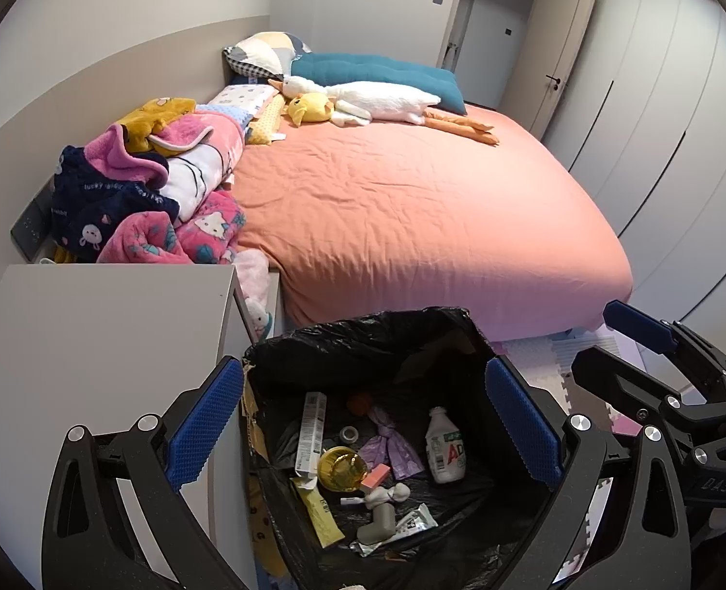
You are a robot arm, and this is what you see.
How much is the distance from the orange sheet near x=412, y=207 to the black bag near x=364, y=333?
A: 35cm B: 58cm C: 96cm D: 157cm
B

What's the depth to the gold round lid near x=340, y=468?
A: 24cm B: 40cm C: 15cm
B

Could you estimate how far the white bottle near x=444, y=451 is from the camera?
A: 44cm B: 22cm
A

The gold round lid near x=340, y=468 from the spot at x=482, y=200, distance?
A: 141cm B: 92cm
B

What is the direct line distance between the purple knotted bag near x=388, y=441 and the long white box near x=312, y=424?
A: 24cm B: 8cm C: 4cm D: 14cm
D

Measure the white bottle near x=444, y=451 to the spot at x=458, y=523, straight line.
A: 14cm B: 9cm
A

I'm wondering how far the spot at x=343, y=64 is from the spot at x=534, y=143.
A: 121cm B: 63cm
A

depth of the black bag near x=364, y=333
A: 85cm B: 27cm C: 39cm D: 57cm
C

